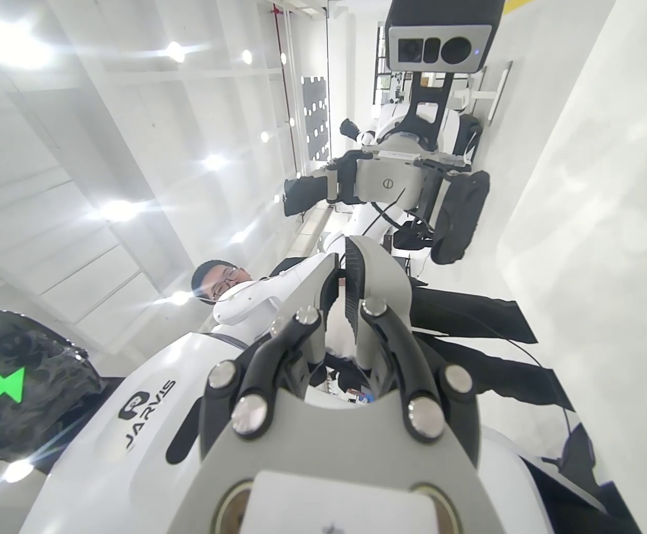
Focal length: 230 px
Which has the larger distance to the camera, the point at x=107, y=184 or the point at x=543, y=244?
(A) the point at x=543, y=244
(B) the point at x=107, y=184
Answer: B
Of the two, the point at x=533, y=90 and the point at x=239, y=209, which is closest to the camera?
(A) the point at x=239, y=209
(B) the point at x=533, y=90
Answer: B
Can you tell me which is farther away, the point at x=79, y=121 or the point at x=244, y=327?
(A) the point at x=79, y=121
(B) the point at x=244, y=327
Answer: A
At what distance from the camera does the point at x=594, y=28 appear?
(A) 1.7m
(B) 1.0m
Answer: B
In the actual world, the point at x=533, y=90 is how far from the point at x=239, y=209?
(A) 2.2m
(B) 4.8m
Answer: B
